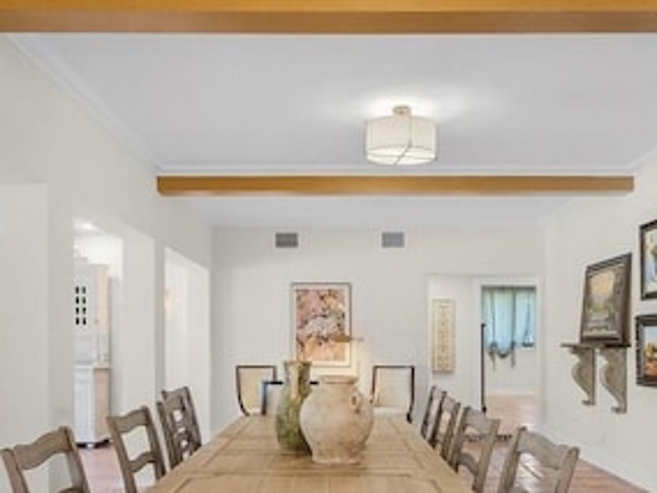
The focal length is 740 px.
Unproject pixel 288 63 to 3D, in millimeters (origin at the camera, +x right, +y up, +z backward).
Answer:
(-190, 861, -3678)

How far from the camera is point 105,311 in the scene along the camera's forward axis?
8033 millimetres

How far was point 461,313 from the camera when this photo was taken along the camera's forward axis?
37.1 ft

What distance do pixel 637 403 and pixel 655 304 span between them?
2.84ft

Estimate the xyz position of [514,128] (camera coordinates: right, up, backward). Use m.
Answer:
(1.17, 0.72, -4.72)

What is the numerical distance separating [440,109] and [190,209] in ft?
11.9

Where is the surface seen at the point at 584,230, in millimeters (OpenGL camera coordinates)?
(2396, 136, -6937)

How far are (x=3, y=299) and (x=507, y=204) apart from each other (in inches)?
196

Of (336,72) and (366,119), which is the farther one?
(366,119)

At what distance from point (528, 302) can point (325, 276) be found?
6.09m

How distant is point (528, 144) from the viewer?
510 centimetres

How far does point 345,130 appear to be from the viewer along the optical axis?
473cm

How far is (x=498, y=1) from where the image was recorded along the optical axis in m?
2.74

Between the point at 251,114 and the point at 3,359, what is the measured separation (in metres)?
1.92

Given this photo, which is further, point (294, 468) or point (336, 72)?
point (336, 72)

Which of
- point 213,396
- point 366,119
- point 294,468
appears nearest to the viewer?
point 294,468

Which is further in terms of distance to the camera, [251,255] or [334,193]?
[251,255]

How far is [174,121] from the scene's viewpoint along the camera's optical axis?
183 inches

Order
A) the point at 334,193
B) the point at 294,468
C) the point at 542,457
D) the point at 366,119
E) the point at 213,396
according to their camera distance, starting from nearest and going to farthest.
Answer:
1. the point at 542,457
2. the point at 294,468
3. the point at 366,119
4. the point at 334,193
5. the point at 213,396

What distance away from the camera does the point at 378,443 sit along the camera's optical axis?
293cm

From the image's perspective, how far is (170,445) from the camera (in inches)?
133

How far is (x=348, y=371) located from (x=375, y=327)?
23.7 inches

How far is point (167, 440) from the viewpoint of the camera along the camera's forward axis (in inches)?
134
